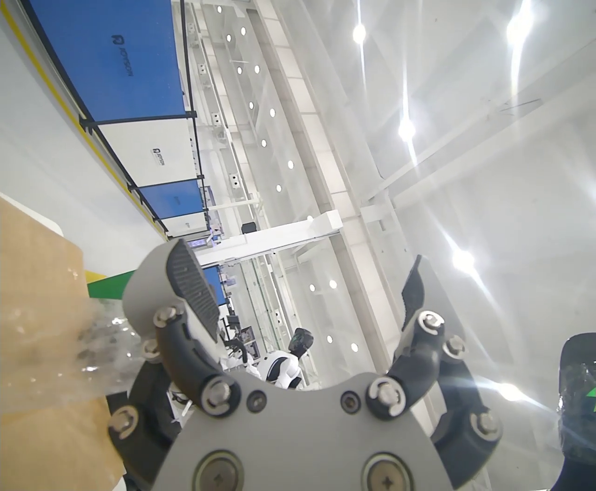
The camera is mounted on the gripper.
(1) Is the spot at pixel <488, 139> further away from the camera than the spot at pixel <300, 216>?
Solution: No
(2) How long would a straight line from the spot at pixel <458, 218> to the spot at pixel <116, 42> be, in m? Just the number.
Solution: 5.08
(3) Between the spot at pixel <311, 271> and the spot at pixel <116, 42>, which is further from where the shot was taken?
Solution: spot at pixel <311, 271>
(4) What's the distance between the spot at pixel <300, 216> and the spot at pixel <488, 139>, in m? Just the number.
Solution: 4.78
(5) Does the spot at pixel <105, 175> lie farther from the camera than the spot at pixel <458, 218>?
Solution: No
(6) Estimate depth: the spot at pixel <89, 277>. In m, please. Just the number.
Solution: 1.66
